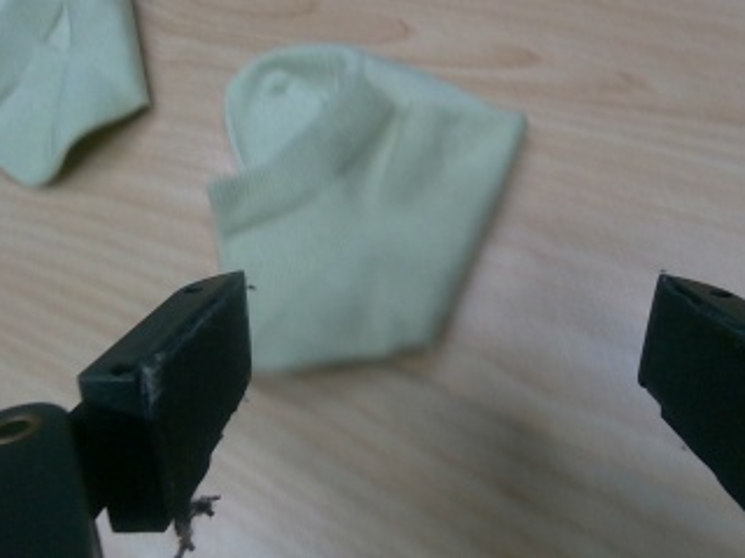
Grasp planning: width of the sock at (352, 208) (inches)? Roughly 3.3 inches
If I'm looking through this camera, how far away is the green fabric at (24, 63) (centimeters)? Roughly 20.8 centimeters
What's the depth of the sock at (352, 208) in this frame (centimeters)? Roughly 16.7 centimeters
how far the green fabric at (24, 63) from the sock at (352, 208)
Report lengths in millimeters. Roughly 160 millimeters
